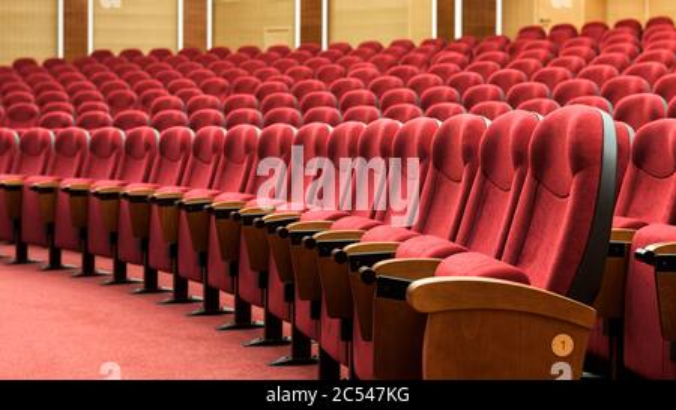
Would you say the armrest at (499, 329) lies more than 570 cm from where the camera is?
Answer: No.
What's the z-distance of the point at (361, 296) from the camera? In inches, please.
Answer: 181.6 in, roughly.
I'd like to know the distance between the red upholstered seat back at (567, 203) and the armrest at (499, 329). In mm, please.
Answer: ~584 mm
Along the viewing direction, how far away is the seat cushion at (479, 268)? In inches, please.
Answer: The depth is 164.1 in.
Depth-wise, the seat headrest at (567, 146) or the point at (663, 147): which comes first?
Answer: It looks like the seat headrest at (567, 146) is nearer.
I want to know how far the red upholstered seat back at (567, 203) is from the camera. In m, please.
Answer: Estimated at 4.364 m.
